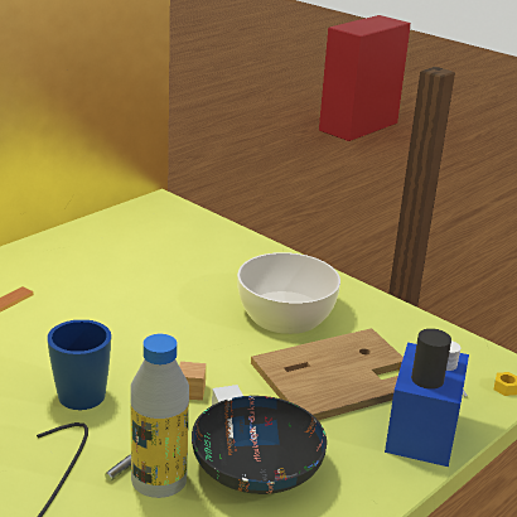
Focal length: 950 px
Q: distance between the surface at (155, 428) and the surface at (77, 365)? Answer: ~15.1 centimeters.
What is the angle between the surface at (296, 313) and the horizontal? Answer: ~83 deg.
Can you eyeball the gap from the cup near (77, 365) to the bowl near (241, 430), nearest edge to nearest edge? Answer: ~11.8 centimeters.
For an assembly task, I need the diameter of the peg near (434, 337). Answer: ~3.2 centimeters.
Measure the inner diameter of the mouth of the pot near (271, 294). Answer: ~12.1 centimeters.
